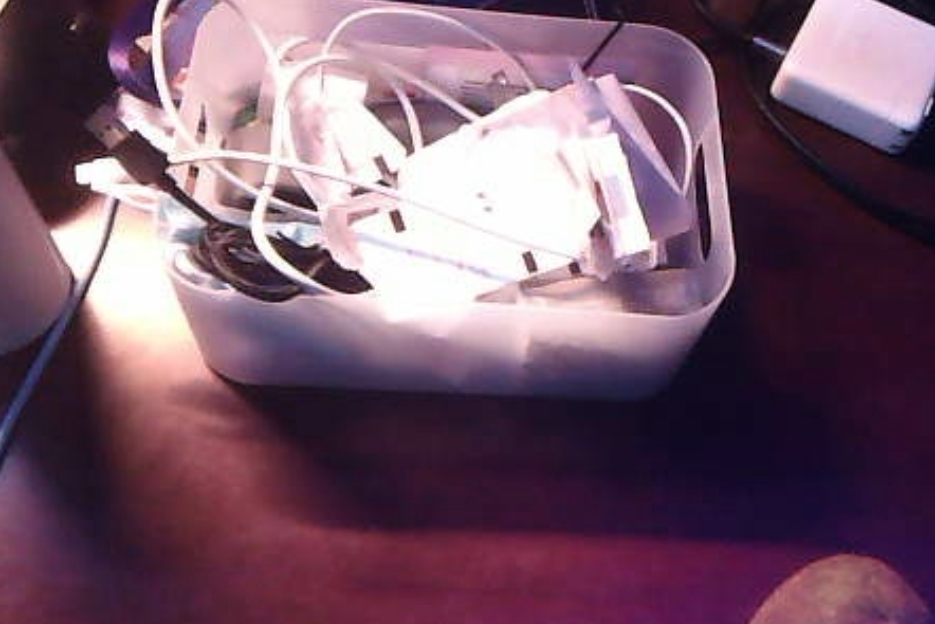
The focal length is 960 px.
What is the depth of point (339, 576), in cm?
38.3
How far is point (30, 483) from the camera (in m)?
0.386
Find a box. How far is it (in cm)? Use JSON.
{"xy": [614, 339], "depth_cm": 38.1}
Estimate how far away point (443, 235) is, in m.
0.380
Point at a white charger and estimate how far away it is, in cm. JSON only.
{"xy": [859, 70], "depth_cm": 52.1}
